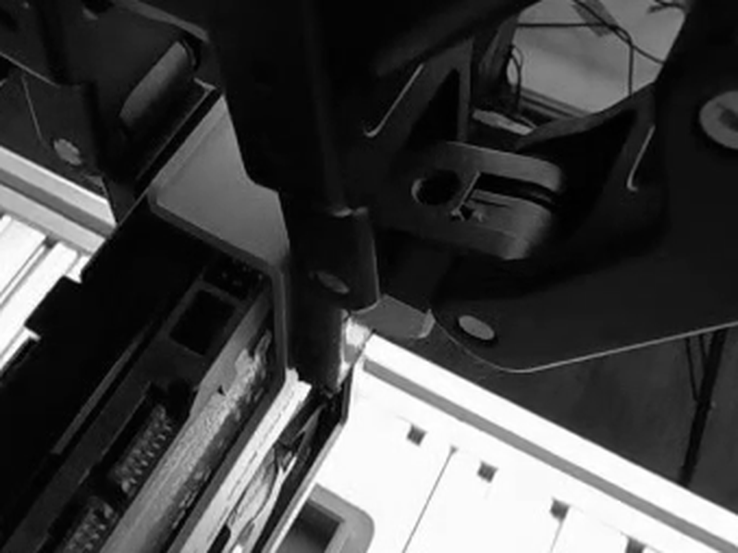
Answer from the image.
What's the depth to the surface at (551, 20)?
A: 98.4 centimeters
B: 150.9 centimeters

B

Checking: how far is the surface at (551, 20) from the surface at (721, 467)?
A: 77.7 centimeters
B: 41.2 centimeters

A

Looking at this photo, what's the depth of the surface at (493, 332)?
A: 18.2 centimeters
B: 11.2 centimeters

B

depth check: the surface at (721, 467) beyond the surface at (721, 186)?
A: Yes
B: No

A

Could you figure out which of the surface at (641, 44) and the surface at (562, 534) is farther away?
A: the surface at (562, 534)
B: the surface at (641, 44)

B

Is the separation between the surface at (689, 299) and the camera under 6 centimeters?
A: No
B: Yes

A

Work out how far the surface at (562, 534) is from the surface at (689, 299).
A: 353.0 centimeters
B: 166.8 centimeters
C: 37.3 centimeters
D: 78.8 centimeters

C

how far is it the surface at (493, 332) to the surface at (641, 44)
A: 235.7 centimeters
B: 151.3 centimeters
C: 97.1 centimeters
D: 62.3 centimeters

B

